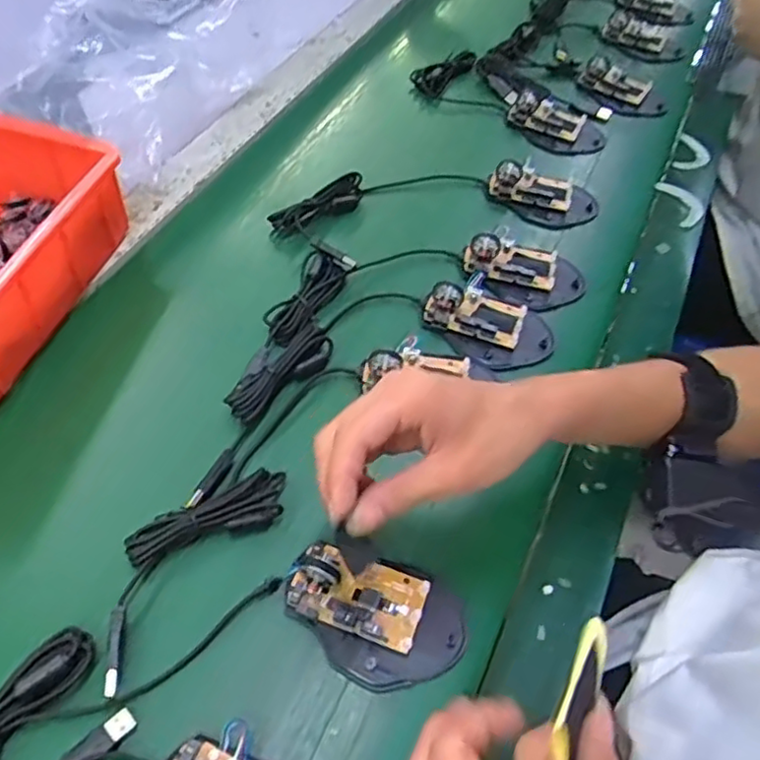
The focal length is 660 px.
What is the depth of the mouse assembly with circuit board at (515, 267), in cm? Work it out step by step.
Edge pixels: (464, 247), (582, 296)
True size ≈ 11.1 cm
Apparent size = √((582 - 464)² + (296 - 247)²) = 128 px
Distance = focal length × true size / apparent size = 660 × 11.1 / 128 = 57.2 cm
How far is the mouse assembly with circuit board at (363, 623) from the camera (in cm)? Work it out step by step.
Edge pixels: (291, 565), (456, 663)
True size ≈ 11.2 cm
Apparent size = √((456 - 291)² + (663 - 565)²) = 192 px
Distance = focal length × true size / apparent size = 660 × 11.2 / 192 = 38.5 cm
